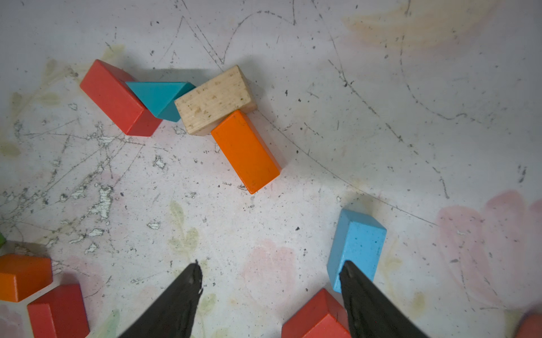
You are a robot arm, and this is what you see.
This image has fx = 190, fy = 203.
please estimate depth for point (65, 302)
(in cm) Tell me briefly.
Depth: 20.4 cm.
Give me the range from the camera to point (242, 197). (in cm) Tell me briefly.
Roughly 18.8 cm.
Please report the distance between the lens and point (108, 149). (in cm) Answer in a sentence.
It's about 20.0 cm away.
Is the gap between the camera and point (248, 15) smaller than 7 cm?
no
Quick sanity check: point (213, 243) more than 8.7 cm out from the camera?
yes
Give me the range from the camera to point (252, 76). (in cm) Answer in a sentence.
It's roughly 17.7 cm from the lens.
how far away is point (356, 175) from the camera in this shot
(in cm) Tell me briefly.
Approximately 17.3 cm.
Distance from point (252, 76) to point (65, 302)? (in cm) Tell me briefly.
Close to 29.6 cm.
